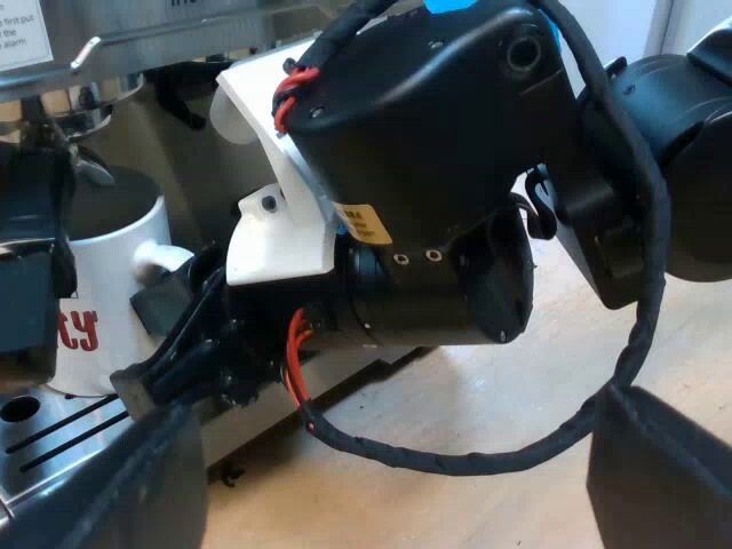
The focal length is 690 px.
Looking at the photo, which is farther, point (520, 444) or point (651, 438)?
point (520, 444)

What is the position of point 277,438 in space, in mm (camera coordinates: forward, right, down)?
(413, -58, 87)

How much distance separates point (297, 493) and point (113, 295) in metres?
0.15

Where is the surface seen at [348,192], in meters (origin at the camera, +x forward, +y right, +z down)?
(0.201, -0.008, -0.029)

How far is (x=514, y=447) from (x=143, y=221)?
0.805 feet

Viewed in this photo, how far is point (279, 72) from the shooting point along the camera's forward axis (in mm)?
238

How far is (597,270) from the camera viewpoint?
0.23 m

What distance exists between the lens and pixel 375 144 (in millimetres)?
185

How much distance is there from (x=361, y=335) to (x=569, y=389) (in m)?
0.25

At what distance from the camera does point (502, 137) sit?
7.58 inches

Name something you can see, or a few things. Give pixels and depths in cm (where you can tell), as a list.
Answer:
- drip tray [45,440]: 33.4 cm
- paper label [23,29]

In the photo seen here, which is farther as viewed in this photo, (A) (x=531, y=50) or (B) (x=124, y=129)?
(B) (x=124, y=129)

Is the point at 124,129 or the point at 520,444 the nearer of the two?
the point at 124,129

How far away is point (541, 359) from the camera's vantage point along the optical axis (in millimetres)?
485

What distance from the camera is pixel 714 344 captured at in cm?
50.5

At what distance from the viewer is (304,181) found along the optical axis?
0.759 ft

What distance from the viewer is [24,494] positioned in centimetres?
30.8

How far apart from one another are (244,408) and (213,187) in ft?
0.50
